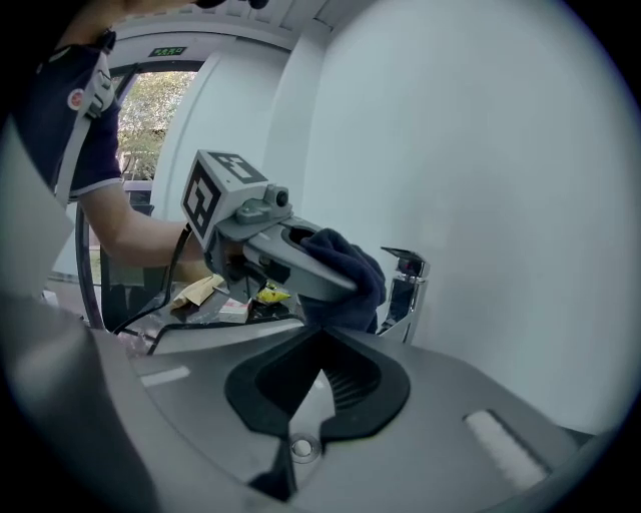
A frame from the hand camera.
Can you tell me whether the faucet seen at column 406, row 286 or the cloth seen at column 351, row 274 is closer to the camera? Tell me briefly. Should be the cloth.
Depth of pixel column 231, row 247 from the viewer? Roughly is fine. Tell me briefly. That's 12 centimeters.
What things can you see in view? Gripper device, dark blue cloth, faucet, person's arm, doorway, green sign, white wall
What is the distance between the camera and pixel column 292, row 227? Roughly is fine. Tell me briefly. Depth: 15 centimeters.
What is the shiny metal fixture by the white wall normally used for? It is a faucet, used for turning water on and off.
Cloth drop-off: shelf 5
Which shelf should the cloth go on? Shelf 5
How distant is the cloth seen at column 351, row 274 from the faucet seen at column 406, row 286? Roughly is fine. Tell me briefly. Close to 12 centimeters.
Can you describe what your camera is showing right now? A person's arm is behind a grey gripper device with black-and-white markers that is holding a dark blue cloth near a shiny metal faucet, with a white wall and an open doorway behind.
